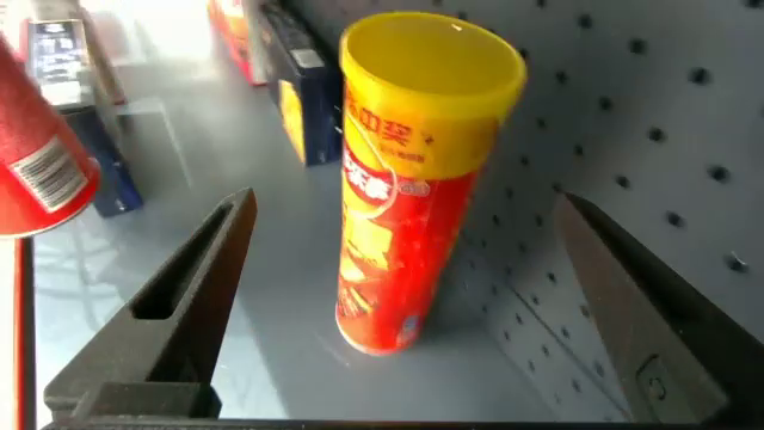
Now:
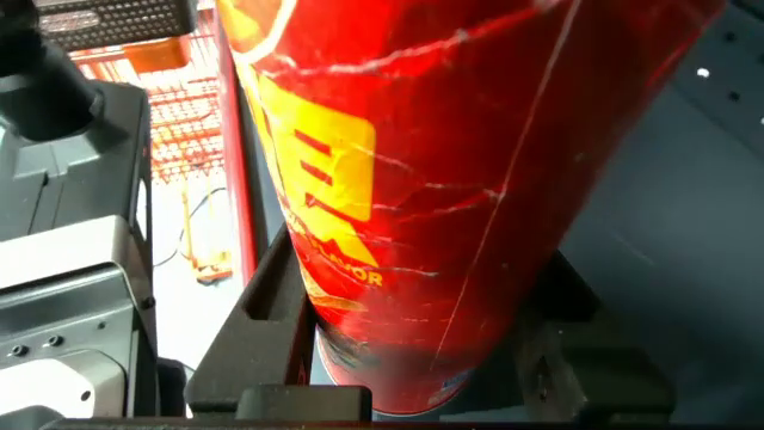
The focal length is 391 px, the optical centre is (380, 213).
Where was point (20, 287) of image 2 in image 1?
out of view
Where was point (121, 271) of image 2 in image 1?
out of view
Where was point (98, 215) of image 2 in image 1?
out of view
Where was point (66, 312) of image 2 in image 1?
out of view
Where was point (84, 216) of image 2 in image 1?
out of view
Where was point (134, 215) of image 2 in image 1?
out of view
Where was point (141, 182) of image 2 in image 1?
out of view
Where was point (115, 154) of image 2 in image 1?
out of view
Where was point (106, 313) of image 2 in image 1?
out of view
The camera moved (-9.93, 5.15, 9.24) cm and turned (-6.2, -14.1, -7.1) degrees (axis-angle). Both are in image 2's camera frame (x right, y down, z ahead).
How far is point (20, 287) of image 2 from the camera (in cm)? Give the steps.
In image 1: out of view, so can't triangulate
Depth by eye ~ 29.8 cm
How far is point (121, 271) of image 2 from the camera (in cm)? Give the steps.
In image 1: out of view, so can't triangulate
Depth by eye ~ 31.6 cm
